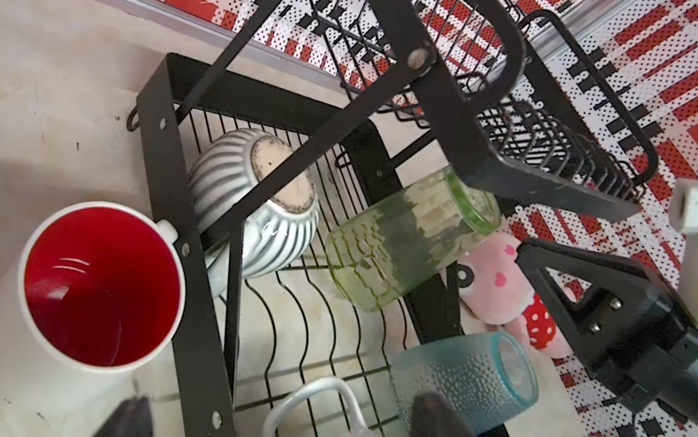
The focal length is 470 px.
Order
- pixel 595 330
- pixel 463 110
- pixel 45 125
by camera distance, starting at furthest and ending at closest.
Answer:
pixel 595 330 > pixel 45 125 > pixel 463 110

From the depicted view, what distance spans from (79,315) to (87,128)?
0.470 ft

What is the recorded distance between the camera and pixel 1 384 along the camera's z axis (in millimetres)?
229

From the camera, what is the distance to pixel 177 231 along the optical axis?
11.88 inches

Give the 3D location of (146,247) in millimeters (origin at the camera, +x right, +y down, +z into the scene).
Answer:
(-119, 16, 265)

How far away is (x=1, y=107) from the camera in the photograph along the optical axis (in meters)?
0.29

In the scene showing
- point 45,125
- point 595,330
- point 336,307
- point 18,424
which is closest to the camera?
point 18,424

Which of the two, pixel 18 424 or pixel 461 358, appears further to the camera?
pixel 461 358

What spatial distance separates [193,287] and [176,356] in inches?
1.70

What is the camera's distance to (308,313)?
41.2cm

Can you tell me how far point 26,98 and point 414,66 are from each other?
0.944 ft

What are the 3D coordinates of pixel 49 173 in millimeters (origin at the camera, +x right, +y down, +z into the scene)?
(-211, -29, 302)

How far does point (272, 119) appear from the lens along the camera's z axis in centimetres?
46.5

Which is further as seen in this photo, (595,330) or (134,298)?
(595,330)

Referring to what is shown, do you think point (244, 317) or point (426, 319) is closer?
point (244, 317)

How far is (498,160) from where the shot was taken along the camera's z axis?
0.19 meters

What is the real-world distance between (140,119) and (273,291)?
0.17 meters

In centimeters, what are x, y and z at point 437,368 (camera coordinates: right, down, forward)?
(6.8, 11.2, 41.9)

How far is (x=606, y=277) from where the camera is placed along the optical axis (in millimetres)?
363

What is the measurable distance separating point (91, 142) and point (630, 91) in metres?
0.77

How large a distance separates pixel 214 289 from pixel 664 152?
71.3 cm

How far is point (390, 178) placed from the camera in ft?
1.80

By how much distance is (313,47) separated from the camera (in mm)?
686
